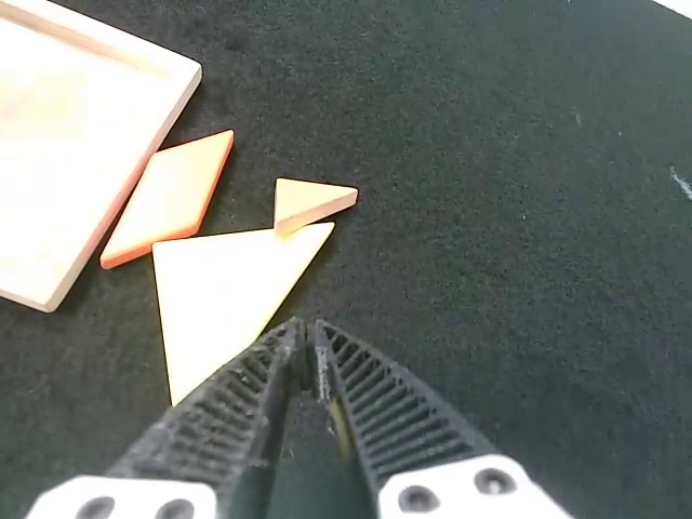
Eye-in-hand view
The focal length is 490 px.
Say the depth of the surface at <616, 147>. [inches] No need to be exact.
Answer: roughly 11 inches
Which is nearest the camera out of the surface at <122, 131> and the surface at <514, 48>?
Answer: the surface at <122, 131>
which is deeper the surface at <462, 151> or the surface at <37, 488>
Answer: the surface at <462, 151>
